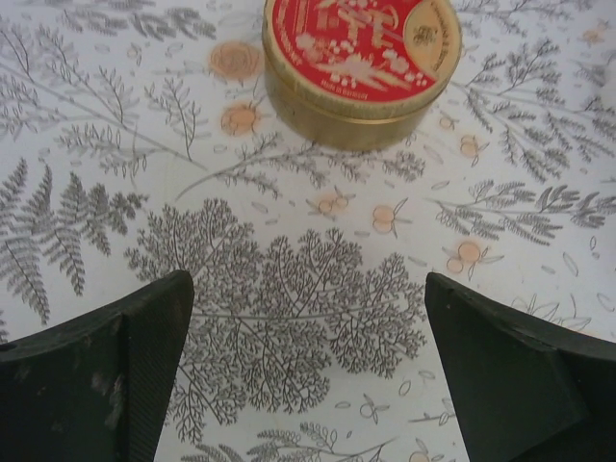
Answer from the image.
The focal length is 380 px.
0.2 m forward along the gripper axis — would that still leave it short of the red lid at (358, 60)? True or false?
false
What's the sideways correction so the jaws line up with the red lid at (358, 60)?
right by 2.3 cm
